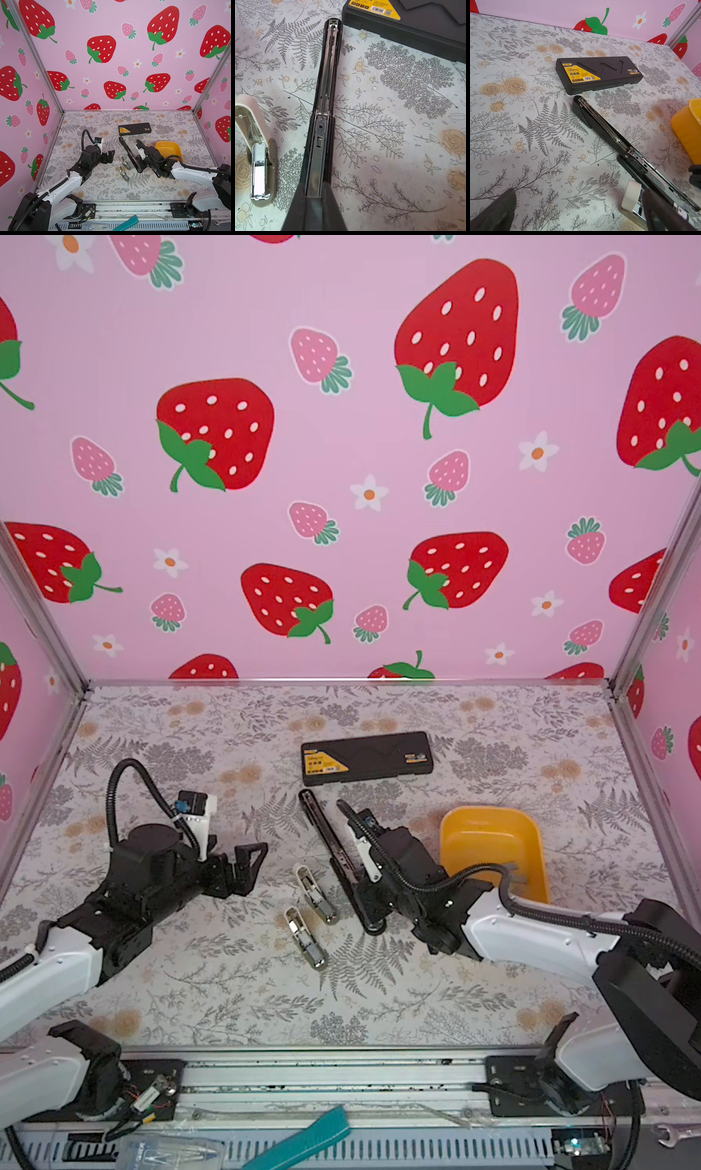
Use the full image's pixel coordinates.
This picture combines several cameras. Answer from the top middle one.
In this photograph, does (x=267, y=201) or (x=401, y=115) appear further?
(x=401, y=115)

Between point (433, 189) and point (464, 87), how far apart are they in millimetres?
133

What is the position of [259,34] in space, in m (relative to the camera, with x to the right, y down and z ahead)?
(-0.156, -0.132, 0.220)

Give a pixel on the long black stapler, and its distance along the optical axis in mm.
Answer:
(328, 73), 181 mm

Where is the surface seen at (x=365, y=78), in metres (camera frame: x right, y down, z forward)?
(0.019, -0.049, 0.218)

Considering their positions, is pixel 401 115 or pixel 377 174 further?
pixel 401 115

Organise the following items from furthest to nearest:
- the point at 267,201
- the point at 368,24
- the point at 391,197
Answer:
the point at 368,24 > the point at 391,197 > the point at 267,201

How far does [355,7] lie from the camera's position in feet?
0.74

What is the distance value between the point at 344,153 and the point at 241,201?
129 millimetres

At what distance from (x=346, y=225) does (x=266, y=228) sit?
8.3cm

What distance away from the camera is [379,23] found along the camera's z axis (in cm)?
22.7

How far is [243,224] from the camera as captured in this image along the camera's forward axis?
0.14 metres

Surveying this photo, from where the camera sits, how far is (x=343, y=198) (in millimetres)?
164

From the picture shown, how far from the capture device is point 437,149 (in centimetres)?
19.9

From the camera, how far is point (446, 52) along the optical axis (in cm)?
23.6

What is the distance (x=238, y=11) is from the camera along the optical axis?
23.0cm

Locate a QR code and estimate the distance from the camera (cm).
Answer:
(388, 12), 23.0 cm

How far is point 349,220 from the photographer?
0.521 ft
